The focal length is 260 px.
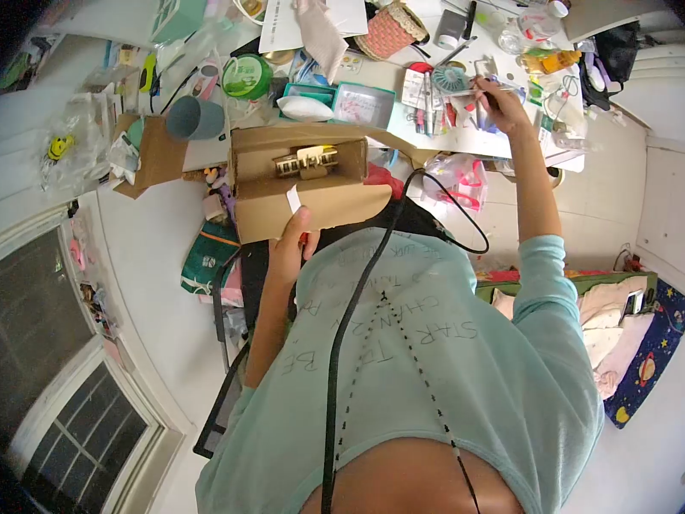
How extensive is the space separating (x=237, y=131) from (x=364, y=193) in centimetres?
16.7

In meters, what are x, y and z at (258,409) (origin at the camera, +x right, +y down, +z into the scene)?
(-0.083, 0.145, 0.212)

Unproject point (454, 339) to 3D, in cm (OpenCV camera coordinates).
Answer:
(9.9, 7.3, 21.0)

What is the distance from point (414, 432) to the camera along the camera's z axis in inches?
6.00

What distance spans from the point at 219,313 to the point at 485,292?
1.009m

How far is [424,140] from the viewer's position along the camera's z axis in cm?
47.2

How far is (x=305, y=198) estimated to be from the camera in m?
0.305

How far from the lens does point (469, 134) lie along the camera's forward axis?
445 mm

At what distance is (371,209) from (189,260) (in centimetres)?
93.8

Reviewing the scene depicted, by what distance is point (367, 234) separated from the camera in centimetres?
41.6

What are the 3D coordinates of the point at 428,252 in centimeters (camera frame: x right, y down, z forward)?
(13.4, -0.7, 39.5)

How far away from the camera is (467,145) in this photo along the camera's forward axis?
0.455 m

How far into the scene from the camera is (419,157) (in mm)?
925

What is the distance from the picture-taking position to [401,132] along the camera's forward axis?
48.3cm

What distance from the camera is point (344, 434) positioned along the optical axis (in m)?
0.163
